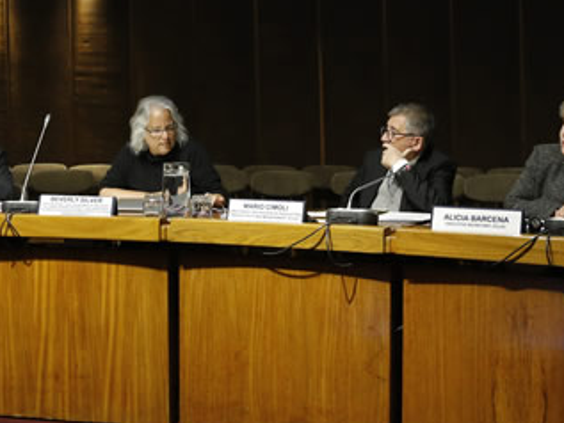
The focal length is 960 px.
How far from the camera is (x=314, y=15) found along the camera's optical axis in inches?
288

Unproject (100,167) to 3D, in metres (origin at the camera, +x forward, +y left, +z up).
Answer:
(7.13, 1.33, 0.32)

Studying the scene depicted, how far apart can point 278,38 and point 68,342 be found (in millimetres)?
4970

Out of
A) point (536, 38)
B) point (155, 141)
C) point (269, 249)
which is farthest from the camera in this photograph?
point (536, 38)

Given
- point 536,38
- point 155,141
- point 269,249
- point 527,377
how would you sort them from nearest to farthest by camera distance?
1. point 527,377
2. point 269,249
3. point 155,141
4. point 536,38

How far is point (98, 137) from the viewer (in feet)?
24.9

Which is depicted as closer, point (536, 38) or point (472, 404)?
point (472, 404)

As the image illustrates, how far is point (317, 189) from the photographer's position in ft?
23.7

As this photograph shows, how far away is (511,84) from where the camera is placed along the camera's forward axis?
687 cm

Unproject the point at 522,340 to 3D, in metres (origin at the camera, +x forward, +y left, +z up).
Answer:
(2.12, -0.54, -0.29)

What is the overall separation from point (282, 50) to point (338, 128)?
747mm

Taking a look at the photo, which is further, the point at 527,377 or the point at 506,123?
the point at 506,123

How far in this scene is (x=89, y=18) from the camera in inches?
297

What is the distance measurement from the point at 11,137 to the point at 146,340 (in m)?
5.31

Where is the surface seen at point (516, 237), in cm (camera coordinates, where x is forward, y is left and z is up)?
(210, -52, -6)

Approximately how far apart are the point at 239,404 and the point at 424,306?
604 mm

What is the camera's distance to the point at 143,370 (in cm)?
269

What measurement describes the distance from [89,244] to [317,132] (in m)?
4.77

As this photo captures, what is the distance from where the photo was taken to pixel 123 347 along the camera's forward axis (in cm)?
270

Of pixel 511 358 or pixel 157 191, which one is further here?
pixel 157 191

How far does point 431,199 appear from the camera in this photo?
3540 mm

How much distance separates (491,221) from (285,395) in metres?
0.72

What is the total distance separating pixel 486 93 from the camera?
6.95 metres
